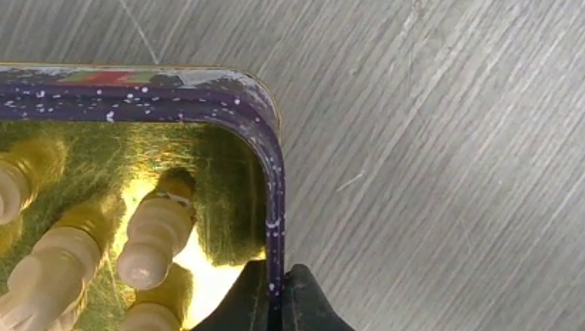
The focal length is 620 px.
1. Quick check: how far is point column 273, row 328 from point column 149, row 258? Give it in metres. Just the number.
0.044
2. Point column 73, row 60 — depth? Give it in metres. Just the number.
0.231
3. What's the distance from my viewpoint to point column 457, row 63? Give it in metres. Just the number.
0.224
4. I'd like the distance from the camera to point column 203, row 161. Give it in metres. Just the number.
0.159
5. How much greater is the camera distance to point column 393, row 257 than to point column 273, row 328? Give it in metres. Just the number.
0.125
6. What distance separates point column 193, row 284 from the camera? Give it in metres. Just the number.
0.169
